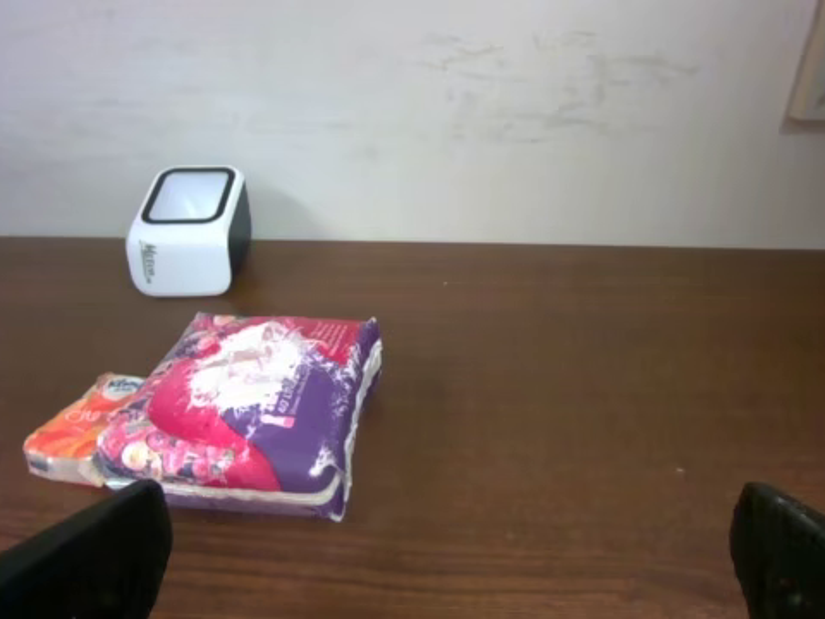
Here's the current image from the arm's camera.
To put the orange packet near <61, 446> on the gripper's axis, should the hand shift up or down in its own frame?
Down.

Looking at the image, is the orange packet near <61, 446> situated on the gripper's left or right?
Left.

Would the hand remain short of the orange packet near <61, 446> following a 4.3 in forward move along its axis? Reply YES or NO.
YES.

